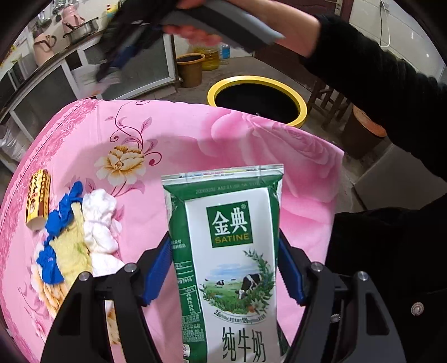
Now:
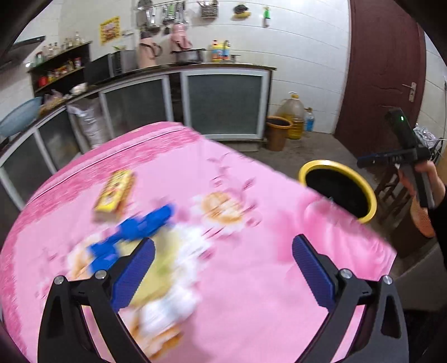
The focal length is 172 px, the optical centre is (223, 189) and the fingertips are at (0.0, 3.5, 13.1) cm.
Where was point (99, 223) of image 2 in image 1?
[37, 233]
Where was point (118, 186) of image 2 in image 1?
[35, 191]
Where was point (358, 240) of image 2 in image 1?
[286, 144]
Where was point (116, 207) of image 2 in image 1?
[40, 210]
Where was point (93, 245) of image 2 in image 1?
[38, 256]
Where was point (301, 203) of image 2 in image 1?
[206, 123]
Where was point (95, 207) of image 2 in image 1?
[26, 221]
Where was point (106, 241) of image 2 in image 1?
[44, 246]
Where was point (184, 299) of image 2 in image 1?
[108, 271]
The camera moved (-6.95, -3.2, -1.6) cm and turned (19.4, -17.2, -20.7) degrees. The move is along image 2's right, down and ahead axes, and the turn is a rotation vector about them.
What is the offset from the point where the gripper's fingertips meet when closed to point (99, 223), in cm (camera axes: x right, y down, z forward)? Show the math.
Same point in image 1: (37, 233)
Lens distortion: too large to triangulate
Depth ~ 25.4 cm
Right of the camera ~ -23.2 cm
Down from the camera ~ 6.4 cm
Offset = (right, down, depth) - fingertips = (-23.2, 6.4, 25.4) - (0.0, 3.5, 13.1) = (-23.2, 2.9, 12.3) cm
Between the fingers? no
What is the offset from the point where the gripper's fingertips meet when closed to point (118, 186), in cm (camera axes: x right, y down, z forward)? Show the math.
Same point in image 1: (35, 191)
Lens distortion: too large to triangulate
Depth ~ 28.7 cm
Right of the camera ~ -20.4 cm
Down from the camera ~ -0.5 cm
Offset = (right, down, depth) - fingertips = (-20.4, -0.5, 28.7) - (0.0, 3.5, 13.1) = (-20.4, -4.0, 15.6) cm
Between the fingers? no
